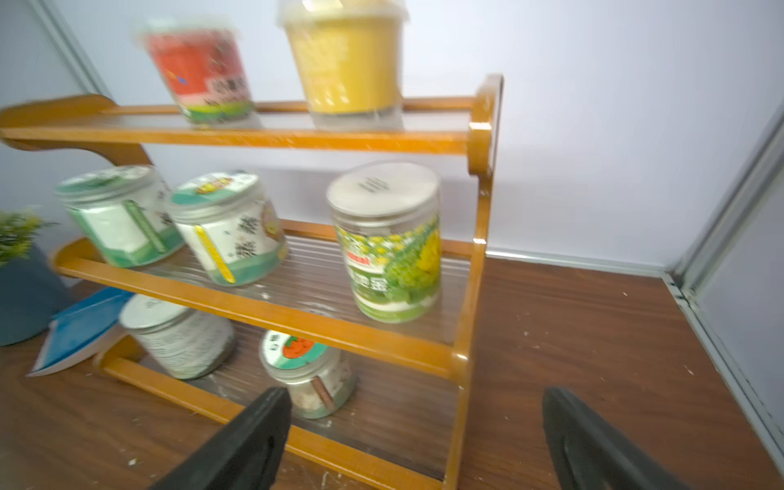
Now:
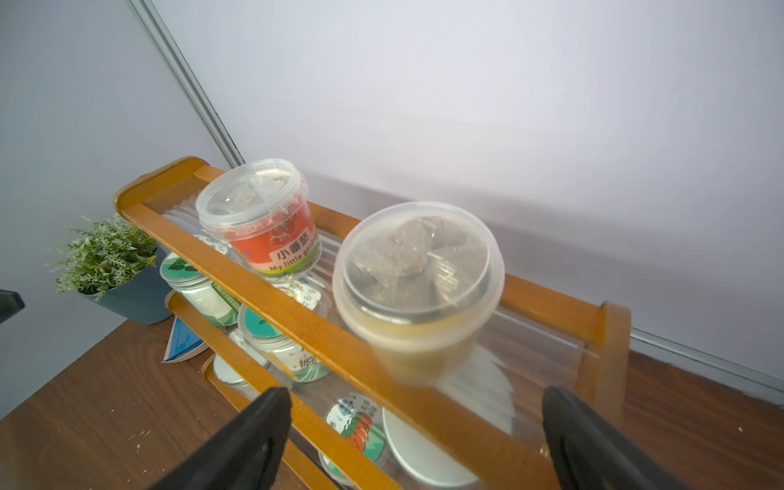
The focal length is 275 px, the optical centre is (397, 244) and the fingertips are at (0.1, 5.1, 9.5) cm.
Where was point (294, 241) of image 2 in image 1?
[231, 78]
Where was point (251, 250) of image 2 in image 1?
[185, 73]
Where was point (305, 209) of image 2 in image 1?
[239, 52]
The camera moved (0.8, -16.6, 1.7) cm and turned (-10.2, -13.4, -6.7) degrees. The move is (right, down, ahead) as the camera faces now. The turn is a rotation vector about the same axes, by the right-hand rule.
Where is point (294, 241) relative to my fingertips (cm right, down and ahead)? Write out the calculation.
Match in image 1: (231, 78)
Lens distortion: small
Corrected for the turn = (231, 78) rotated by (10.2, 13.4, 6.7) degrees = (316, 9)
Parallax in y = 9 - 241 = -232 px
Pixels from centre = 9 - 244 = -235 px
Depth = (focal length * move down - pixels from centre * move ahead) / parallax = (275 * (-16.6) - (-235) * 1.7) / (-232) = (-4565 - (-399.5)) / (-232) = -4165.5 / (-232) = 18.0 cm
Right of the camera = (x - centre x) * depth / focal length = (294 - 397) * 18.0 / 275 = -6.7 cm
Down from the camera = (y - centre y) * depth / focal length = (241 - 244) * 18.0 / 275 = -0.2 cm
From the fingertips = (right, down, depth) - fingertips = (-6.7, -0.2, 18.0) - (0.1, 5.1, 9.5) = (-6.8, -5.3, 8.5) cm
Between the fingers? no
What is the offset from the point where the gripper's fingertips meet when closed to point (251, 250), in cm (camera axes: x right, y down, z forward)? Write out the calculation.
Match in image 1: (185, 73)
Lens distortion: small
Corrected for the turn = (185, 73) rotated by (10.2, 13.4, 6.7) degrees = (276, 6)
Parallax in y = 6 - 250 = -244 px
Pixels from centre = 6 - 244 = -238 px
Depth = (focal length * move down - pixels from centre * move ahead) / parallax = (275 * (-16.6) - (-238) * 1.7) / (-244) = (-4565 - (-404.6)) / (-244) = -4160.4 / (-244) = 17.1 cm
Right of the camera = (x - centre x) * depth / focal length = (251 - 397) * 17.1 / 275 = -9.1 cm
Down from the camera = (y - centre y) * depth / focal length = (250 - 244) * 17.1 / 275 = 0.4 cm
From the fingertips = (right, down, depth) - fingertips = (-9.1, 0.4, 17.1) - (0.1, 5.1, 9.5) = (-9.2, -4.7, 7.6) cm
Between the fingers? no
